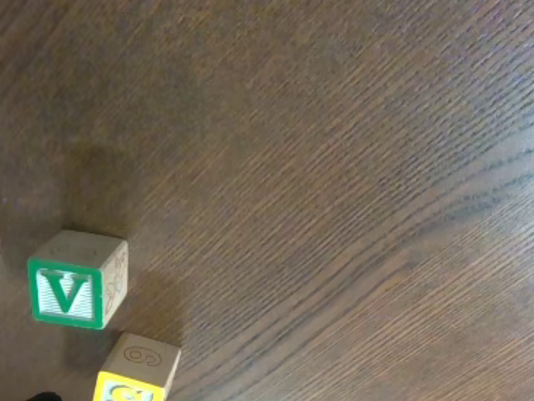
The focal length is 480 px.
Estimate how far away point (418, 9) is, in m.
0.17
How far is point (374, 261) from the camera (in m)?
0.22
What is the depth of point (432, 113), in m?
0.19
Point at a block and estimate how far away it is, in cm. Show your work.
Location: (79, 263)
Edge pixels: (28, 272), (126, 286)
Span in pixels = sqrt((126 - 28)^2 + (286 - 272)^2) = 99 px
Actual span ≈ 4.0 cm
Distance = focal length * actual span / span in pixels = 480 * 4.0 / 99 = 19.4 cm
